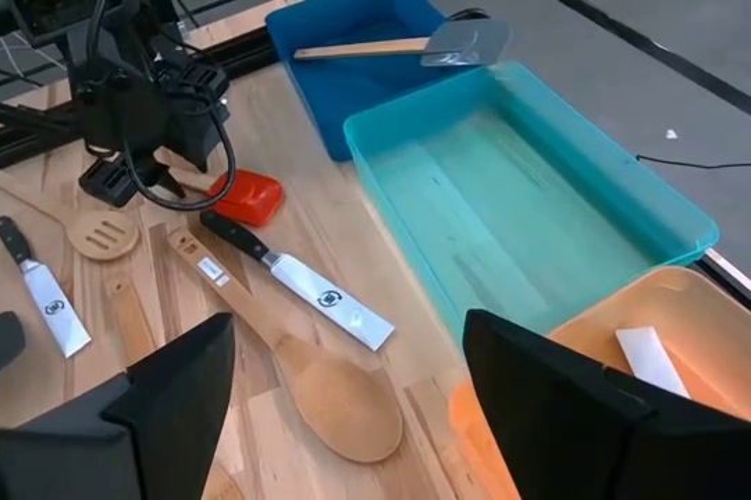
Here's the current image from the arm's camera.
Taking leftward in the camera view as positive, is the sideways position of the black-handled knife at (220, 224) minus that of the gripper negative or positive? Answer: positive
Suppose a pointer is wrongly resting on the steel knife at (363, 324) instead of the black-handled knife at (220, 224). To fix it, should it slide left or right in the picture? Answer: left
